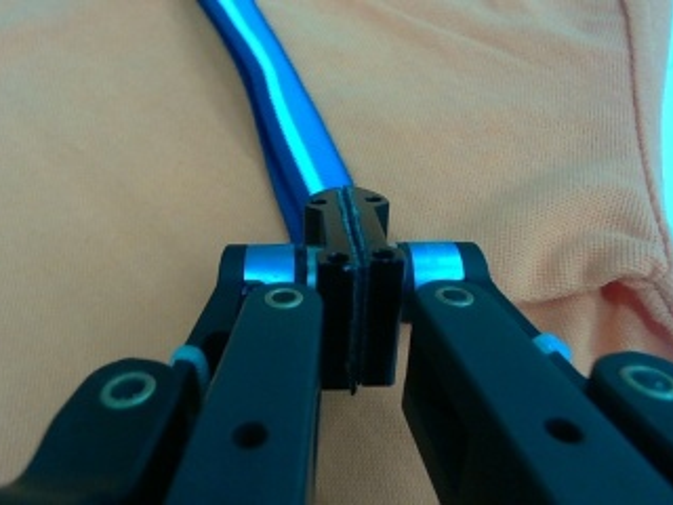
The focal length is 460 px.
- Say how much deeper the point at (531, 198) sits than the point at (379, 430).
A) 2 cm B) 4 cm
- A)
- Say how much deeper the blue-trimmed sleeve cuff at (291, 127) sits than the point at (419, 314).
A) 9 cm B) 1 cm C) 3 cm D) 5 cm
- D)
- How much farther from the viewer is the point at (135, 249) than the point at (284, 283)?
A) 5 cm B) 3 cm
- B)
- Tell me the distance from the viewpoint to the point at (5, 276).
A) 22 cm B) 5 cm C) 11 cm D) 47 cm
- C)
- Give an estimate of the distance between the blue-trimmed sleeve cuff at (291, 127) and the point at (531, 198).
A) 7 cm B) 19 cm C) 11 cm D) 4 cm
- A)
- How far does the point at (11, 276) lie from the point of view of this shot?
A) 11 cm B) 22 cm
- A)
